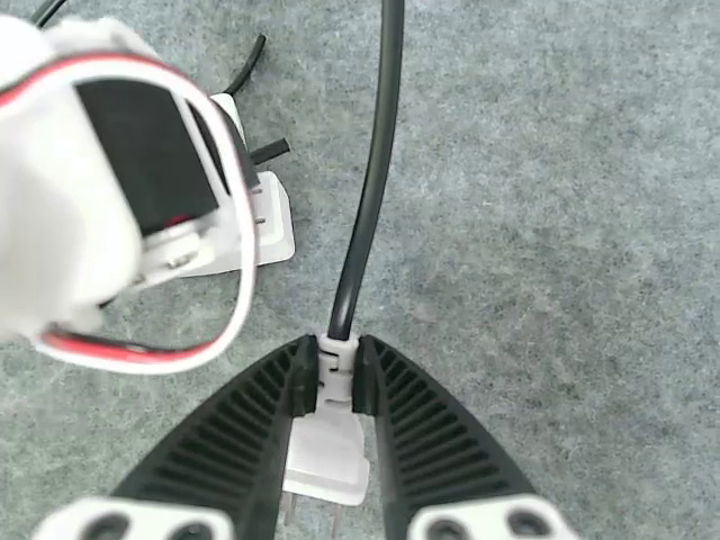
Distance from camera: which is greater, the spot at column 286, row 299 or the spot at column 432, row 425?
The spot at column 286, row 299
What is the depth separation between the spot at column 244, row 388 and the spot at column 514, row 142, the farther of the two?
4.1 inches
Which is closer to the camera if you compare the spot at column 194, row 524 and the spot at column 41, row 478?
The spot at column 194, row 524
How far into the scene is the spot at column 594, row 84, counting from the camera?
8.4 inches
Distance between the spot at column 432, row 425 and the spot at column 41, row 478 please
6.7 inches
